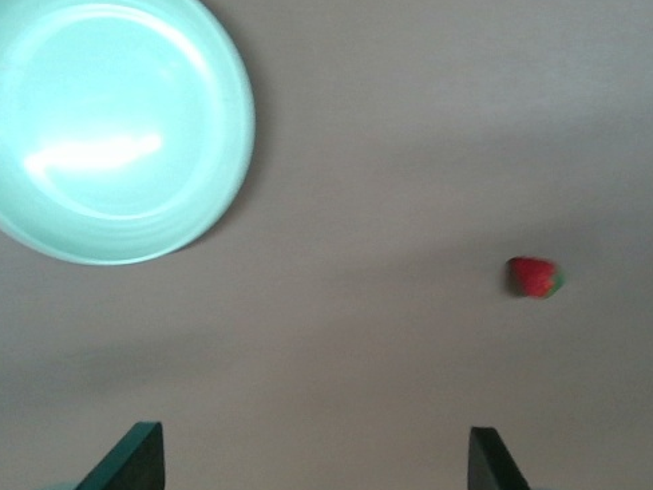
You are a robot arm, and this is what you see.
> Is the plate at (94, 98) left or right of the robot hand?
left
> Is the small red strawberry left or right of the robot hand?
right
> How far does the hand need to go straight ahead to be even with the plate in m?
0.207
> What is the forward (approach-axis) distance from the jaw tips to the small red strawberry in m?
0.233
> Up-down offset from the TCP line to the small red strawberry, per the wrist camera in m? Positive means down.
-0.029
